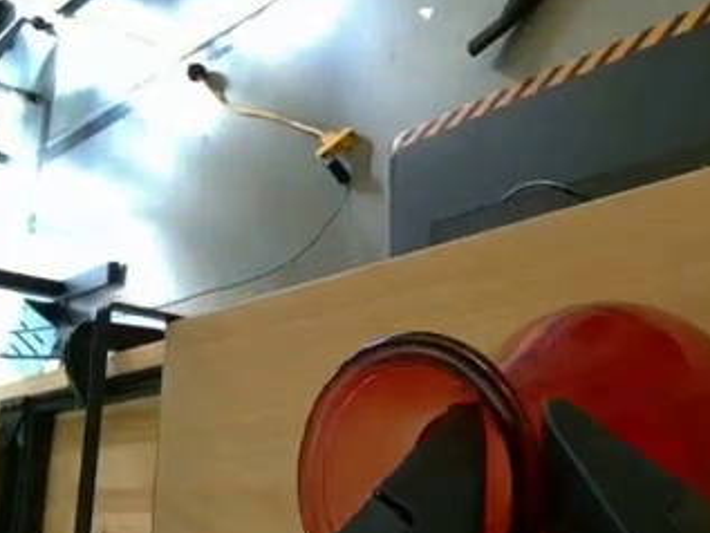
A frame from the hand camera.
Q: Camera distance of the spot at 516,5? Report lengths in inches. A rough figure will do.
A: 61 inches
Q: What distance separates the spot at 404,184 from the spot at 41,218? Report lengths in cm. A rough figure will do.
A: 211 centimetres
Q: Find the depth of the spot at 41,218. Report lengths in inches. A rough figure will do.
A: 128 inches
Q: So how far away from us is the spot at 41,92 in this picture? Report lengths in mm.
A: 3569 millimetres
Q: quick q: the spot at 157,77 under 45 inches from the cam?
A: no
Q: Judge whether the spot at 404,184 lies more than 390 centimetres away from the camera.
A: no
